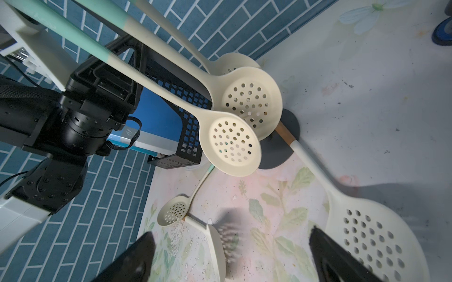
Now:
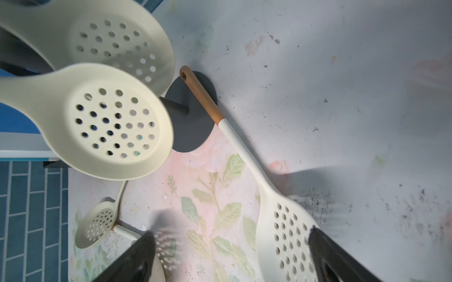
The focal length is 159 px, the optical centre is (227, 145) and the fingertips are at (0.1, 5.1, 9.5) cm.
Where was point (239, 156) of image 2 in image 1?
[309, 169]
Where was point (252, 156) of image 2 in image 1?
[321, 170]
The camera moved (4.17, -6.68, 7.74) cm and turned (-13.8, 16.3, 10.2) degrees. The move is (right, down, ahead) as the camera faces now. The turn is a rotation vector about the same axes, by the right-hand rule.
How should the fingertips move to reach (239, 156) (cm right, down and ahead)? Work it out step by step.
In image 1: (309, 169)
Lens distortion: small
Without the rotation = (309, 169) rotated by (13.8, -16.3, -10.2) degrees = (257, 120)
Disparity in y = 120 - 156 = -36 px
Pixels from centre = 120 - 145 = -25 px
Depth = (focal length * move down - pixels from centre * move ahead) / disparity = (159 * (-6.68) - (-25) * 7.74) / (-36) = (-1062.12 - (-193.5)) / (-36) = -868.62 / (-36) = 24.1 cm
Right of the camera ~ 1.8 cm
Down from the camera ~ 1.4 cm
From the fingertips = (right, down, depth) - fingertips = (1.8, 1.4, 24.1) - (0.1, 5.1, 9.5) = (1.7, -3.7, 14.6) cm
Is that point where the fingertips would close? no
